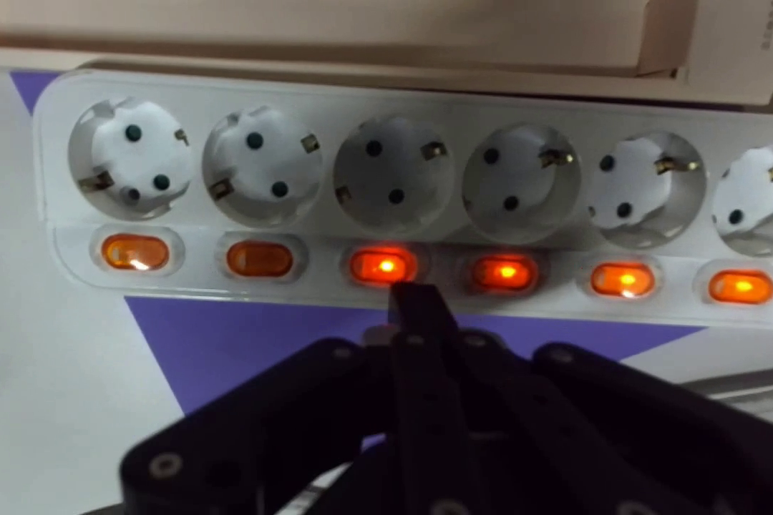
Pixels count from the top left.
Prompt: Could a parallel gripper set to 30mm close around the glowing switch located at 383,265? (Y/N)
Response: Y.

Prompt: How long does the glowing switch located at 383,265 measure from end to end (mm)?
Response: Approximately 23mm.

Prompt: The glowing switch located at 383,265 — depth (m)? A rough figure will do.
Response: Approximately 0.18m.

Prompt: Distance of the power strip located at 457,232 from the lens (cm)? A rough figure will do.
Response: Approximately 18cm.

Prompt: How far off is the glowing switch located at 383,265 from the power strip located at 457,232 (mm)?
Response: Approximately 27mm.

